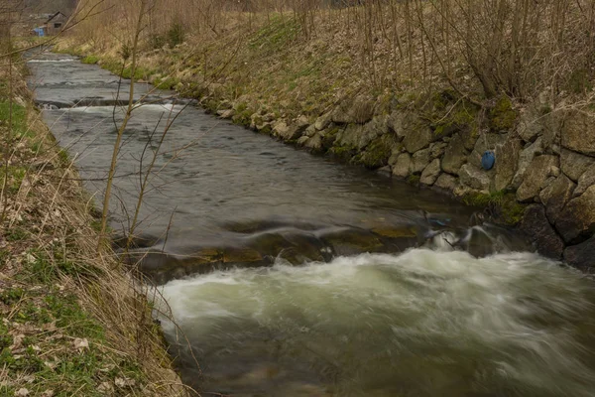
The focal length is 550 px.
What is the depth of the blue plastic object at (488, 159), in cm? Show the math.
Edge pixels: (488, 150), (488, 170)
True size ≈ 34.7 cm
Size in pixels = 170 - 150 = 20 px
Depth = focal length · true size / size in pixels = 550 · 34.7 / 20 = 954.2 cm
